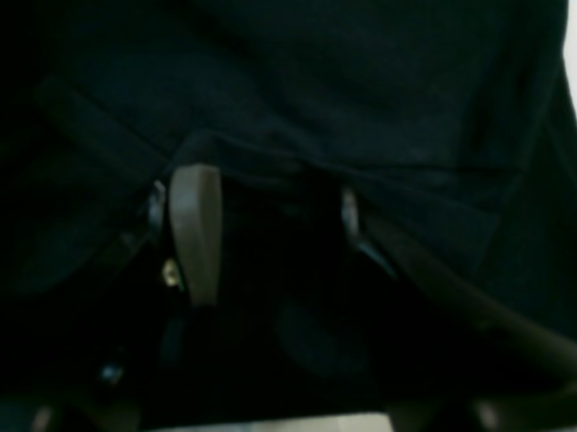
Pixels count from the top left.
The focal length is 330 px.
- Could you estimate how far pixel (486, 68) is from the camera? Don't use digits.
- one hundred twenty-four millimetres
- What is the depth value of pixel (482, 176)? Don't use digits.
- one hundred twenty-five millimetres
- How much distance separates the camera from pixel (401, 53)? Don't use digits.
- one hundred twenty-one millimetres
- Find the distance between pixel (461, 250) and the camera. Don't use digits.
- one hundred twenty-three millimetres
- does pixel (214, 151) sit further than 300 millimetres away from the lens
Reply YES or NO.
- NO
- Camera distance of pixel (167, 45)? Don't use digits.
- one hundred fifteen millimetres
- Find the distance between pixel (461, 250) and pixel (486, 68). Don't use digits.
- sixty-seven millimetres
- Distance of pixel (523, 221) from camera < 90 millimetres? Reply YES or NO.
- NO
